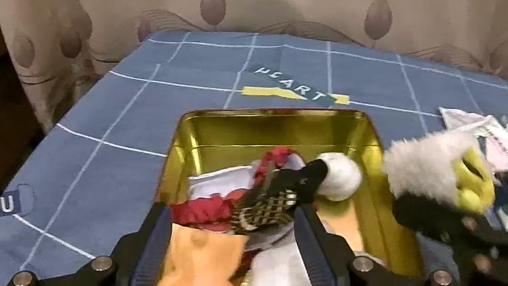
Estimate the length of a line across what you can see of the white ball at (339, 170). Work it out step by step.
Actual size ≈ 3.9 cm
Opposite edges: (339, 201), (340, 153)
Size in pixels = √((340 − 339)² + (201 − 153)²) = 48 px
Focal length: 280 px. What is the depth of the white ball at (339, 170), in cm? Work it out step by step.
Distance from the camera = focal length × actual size ÷ size in pixels = 280 × 3.9 ÷ 48 = 22.8 cm
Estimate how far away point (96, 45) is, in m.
0.512
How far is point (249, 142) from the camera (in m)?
0.279
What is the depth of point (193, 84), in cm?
38.0
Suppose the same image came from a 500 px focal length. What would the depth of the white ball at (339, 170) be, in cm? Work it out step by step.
Distance from the camera = focal length × actual size ÷ size in pixels = 500 × 3.9 ÷ 48 = 40.6 cm
